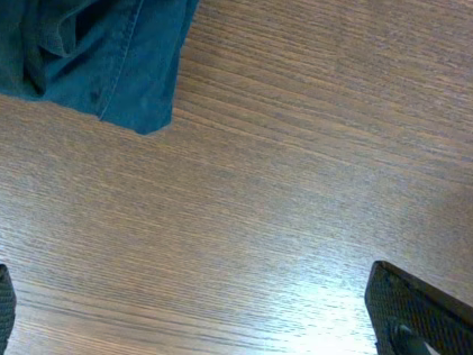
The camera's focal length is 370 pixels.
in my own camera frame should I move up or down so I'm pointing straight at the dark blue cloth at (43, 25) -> up
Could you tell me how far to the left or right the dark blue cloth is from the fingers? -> 62 millimetres to the left
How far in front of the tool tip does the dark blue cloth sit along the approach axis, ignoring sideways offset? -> 90 millimetres
